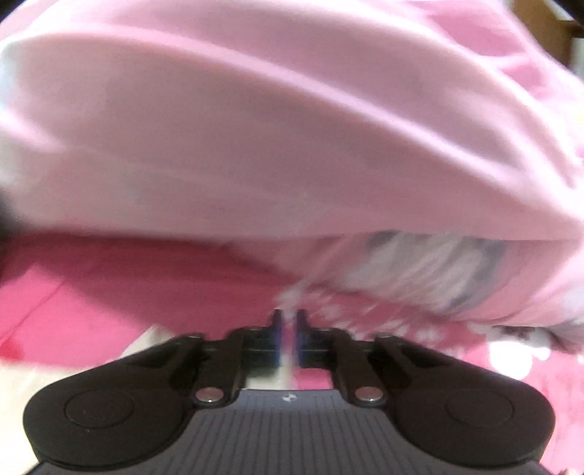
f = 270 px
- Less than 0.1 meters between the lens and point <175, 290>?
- No
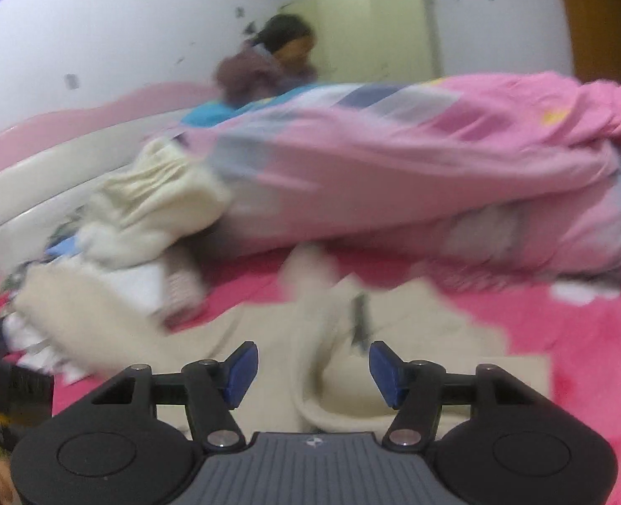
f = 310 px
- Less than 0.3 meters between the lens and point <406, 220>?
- No
